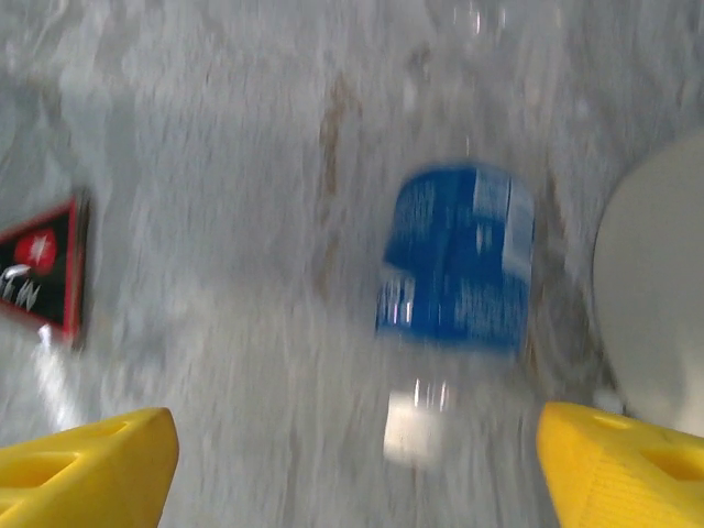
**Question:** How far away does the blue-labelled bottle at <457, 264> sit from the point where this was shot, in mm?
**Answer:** 157 mm from the camera.

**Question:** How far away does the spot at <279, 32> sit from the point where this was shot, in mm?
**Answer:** 228 mm from the camera.

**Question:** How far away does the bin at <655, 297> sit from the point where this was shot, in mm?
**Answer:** 250 mm from the camera.

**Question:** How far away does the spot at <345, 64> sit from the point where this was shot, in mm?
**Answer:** 234 mm from the camera.

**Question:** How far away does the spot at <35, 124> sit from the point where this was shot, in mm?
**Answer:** 189 mm from the camera.

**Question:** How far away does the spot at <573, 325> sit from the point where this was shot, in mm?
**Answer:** 233 mm from the camera.

